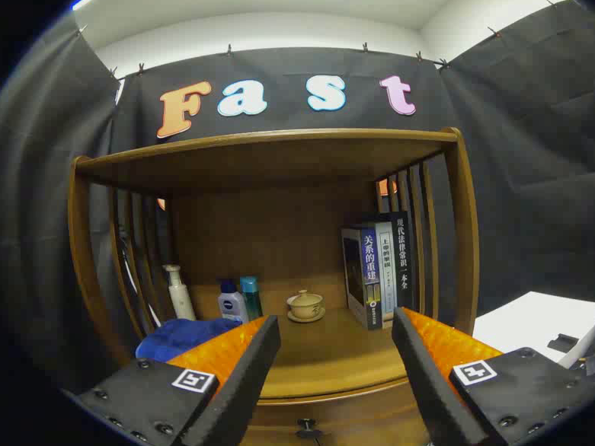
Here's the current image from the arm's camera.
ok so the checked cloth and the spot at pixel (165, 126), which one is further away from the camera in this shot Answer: I'd need a view that shows the checked cloth, and this one doesn't.
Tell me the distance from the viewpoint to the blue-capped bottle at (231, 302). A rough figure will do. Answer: 54cm
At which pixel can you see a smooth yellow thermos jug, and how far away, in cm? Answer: I can't see the smooth yellow thermos jug here.
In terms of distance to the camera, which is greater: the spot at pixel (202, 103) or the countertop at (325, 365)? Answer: the spot at pixel (202, 103)
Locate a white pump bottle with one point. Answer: (178, 292)
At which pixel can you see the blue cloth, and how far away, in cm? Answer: (177, 339), 37cm
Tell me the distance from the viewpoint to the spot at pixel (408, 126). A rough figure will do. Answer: 115cm
